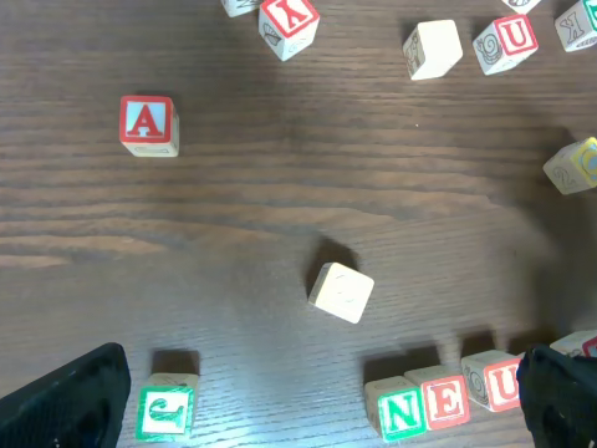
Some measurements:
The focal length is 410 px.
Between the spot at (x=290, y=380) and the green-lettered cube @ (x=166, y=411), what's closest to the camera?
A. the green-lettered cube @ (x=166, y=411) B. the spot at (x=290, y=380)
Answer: A
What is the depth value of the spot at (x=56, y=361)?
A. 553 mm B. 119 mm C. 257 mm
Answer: C
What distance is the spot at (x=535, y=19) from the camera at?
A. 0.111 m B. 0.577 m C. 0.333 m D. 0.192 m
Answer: C
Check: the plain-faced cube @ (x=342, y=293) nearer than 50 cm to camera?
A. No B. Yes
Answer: B
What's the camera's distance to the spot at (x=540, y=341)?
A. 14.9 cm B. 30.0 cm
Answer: B
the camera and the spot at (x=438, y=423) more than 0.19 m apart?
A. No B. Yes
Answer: B
